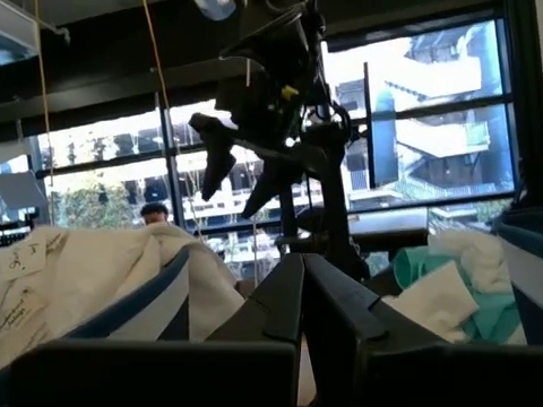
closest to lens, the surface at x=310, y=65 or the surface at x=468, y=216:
surface at x=310, y=65
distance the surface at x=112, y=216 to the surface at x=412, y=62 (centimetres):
299
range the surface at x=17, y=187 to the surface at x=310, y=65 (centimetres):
366
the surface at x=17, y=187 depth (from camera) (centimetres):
322
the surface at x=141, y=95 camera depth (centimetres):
329
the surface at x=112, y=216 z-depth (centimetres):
338
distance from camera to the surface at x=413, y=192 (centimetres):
320
